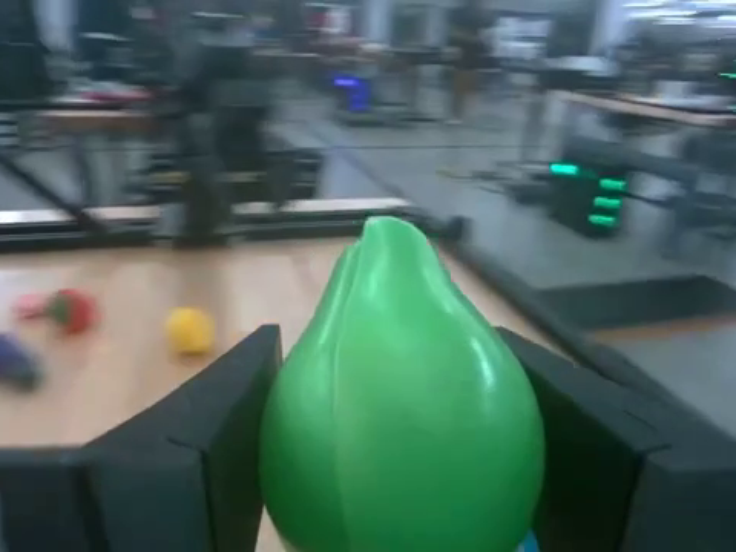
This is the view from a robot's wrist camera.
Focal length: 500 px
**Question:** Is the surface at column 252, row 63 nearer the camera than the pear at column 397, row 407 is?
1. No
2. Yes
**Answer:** 1

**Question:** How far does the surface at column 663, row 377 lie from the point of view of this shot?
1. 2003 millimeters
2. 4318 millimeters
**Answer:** 1

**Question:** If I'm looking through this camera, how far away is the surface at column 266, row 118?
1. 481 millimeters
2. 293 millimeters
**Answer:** 1

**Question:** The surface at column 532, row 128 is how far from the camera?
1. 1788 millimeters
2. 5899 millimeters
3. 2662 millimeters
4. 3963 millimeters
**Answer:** 4

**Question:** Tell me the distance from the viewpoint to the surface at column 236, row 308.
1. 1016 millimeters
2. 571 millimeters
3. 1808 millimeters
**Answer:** 2

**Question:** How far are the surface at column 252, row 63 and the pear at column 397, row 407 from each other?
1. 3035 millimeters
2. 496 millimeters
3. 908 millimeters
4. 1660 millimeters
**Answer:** 2

